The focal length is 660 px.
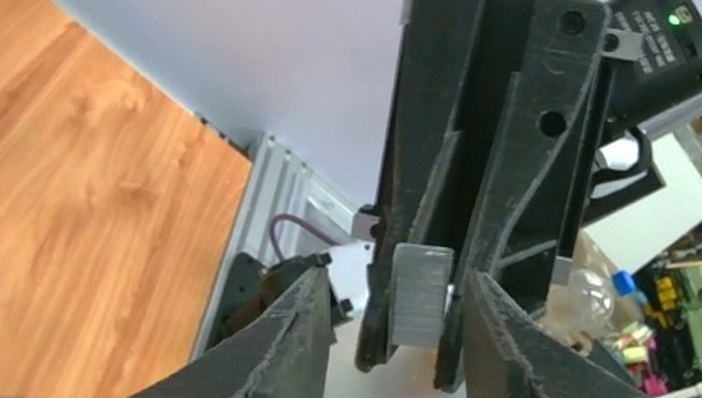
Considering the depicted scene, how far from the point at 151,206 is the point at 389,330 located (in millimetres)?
585

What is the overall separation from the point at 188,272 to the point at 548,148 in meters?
0.565

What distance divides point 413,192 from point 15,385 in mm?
455

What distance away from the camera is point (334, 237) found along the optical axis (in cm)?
91.4

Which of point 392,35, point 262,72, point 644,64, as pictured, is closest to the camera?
point 644,64

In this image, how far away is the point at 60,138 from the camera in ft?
2.136

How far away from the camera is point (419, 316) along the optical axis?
152mm

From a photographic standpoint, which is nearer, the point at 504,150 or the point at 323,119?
the point at 504,150

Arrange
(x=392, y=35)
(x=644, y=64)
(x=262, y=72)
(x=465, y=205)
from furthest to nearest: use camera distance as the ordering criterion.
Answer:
(x=262, y=72), (x=392, y=35), (x=644, y=64), (x=465, y=205)

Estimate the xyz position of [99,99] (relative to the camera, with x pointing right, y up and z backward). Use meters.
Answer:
(-0.262, 0.104, -0.712)

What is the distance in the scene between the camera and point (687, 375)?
392.0 cm

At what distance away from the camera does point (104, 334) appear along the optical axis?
58.8cm

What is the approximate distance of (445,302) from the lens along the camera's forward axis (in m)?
0.153

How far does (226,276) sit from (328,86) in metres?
0.280

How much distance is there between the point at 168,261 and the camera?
26.79 inches

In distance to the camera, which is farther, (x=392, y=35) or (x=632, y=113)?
(x=392, y=35)

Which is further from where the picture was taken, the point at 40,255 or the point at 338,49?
the point at 338,49

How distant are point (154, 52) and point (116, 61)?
8.0 centimetres

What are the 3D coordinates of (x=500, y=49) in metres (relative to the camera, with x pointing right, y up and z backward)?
(0.048, 0.048, -0.207)

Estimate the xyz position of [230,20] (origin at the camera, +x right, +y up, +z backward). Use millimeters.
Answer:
(-141, 212, -796)

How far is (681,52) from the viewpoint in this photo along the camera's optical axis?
0.259 m

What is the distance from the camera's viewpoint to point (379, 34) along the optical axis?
31.09 inches

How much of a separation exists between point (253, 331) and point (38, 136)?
1.981 feet
